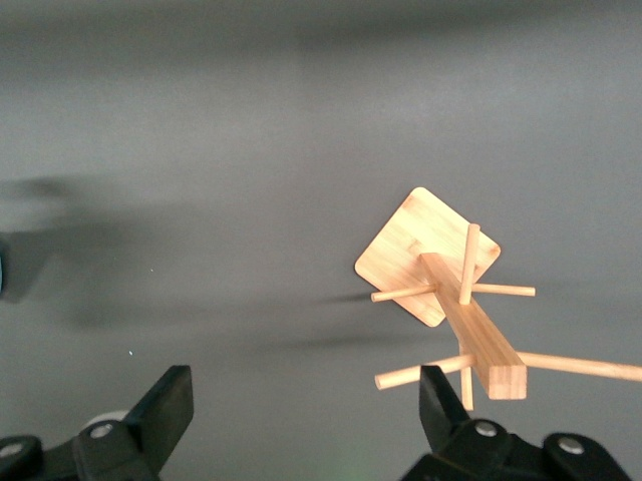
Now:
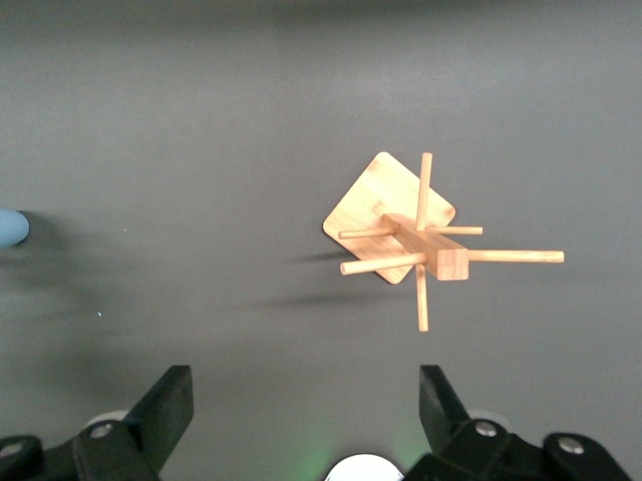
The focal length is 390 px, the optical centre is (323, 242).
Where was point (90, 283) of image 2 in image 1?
[119, 322]
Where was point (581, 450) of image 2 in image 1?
on the gripper
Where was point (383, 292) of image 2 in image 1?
[420, 333]
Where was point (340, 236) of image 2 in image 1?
[374, 300]
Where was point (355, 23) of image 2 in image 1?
[387, 45]
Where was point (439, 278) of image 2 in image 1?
[491, 396]
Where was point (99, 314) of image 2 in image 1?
[129, 353]
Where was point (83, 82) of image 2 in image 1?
[103, 121]
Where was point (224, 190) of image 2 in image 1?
[249, 230]
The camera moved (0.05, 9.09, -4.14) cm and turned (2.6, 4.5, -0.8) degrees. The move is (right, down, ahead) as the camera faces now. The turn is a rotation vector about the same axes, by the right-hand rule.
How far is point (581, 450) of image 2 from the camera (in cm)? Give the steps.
In image 1: it moves with the camera, so can't triangulate
Estimated depth: about 9.3 cm
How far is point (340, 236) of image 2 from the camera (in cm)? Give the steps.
In image 1: (374, 300)
Lens distortion: small
Corrected for the turn = (374, 300) rotated by (-2.6, -4.5, 0.8) degrees = (342, 318)
Shift in y = 318 - 236 = 82 px
Pixels from centre = 318 - 242 = 76 px
Depth = (focal length * move down - pixels from centre * move ahead) / shift = (390 * 9.09 - 76 * (-4.14)) / 82 = (3545.1 - (-314.64)) / 82 = 3859.74 / 82 = 47.1 cm
